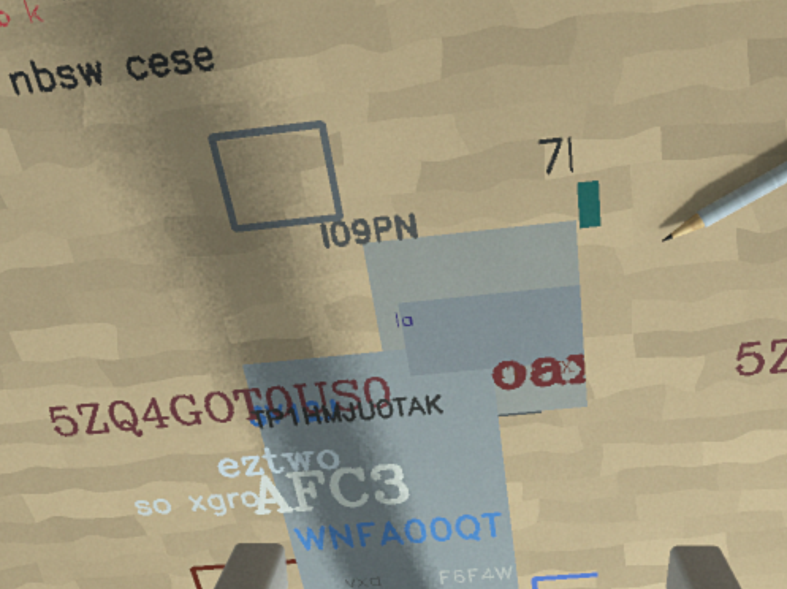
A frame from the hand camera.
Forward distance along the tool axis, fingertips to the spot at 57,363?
20.8 cm
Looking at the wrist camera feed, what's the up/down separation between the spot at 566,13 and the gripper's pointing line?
10.6 cm up
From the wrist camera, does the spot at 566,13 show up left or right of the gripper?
Right
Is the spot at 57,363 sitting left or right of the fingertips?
Left
